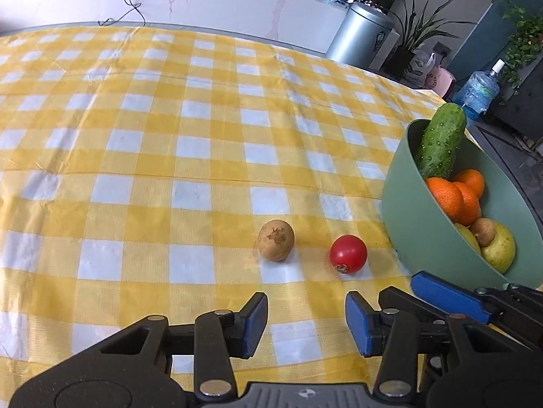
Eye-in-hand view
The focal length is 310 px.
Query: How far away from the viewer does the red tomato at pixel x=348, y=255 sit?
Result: 22.1 centimetres or so.
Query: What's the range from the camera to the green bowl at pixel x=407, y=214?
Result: Depth: 22.8 centimetres.
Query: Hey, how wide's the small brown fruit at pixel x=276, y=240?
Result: I'd say 2.6 centimetres.
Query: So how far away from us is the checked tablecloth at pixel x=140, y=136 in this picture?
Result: I'd estimate 23.0 centimetres.
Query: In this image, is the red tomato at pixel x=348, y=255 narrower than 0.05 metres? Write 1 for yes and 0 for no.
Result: 1
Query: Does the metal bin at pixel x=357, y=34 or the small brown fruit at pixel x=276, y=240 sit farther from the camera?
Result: The metal bin is further.
